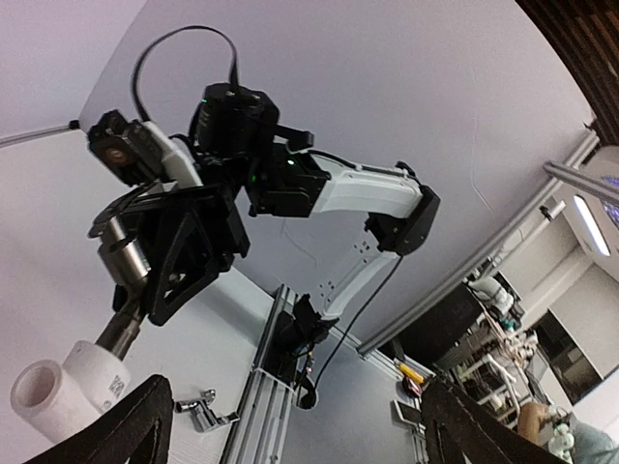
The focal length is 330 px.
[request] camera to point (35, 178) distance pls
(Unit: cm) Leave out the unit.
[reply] 51.4
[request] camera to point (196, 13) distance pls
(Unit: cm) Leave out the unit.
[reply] 64.0
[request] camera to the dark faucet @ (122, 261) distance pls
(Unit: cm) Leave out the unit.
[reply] 17.5
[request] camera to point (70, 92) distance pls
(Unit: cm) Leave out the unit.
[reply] 64.6
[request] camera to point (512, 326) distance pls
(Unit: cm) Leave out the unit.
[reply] 267.1
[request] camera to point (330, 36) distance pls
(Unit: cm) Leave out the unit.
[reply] 62.5
